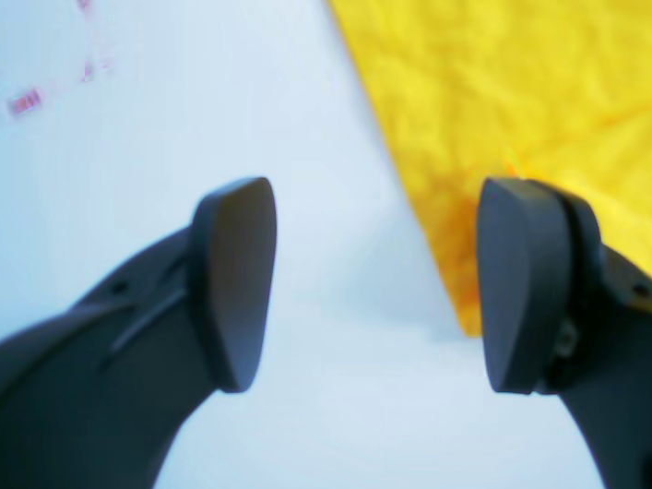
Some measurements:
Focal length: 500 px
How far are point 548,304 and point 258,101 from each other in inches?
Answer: 8 in
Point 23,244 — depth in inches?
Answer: 13 in
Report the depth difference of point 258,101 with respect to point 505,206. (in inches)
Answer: 7 in
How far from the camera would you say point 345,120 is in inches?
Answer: 10 in
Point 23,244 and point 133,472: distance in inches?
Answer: 11 in
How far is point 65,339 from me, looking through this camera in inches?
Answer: 3 in
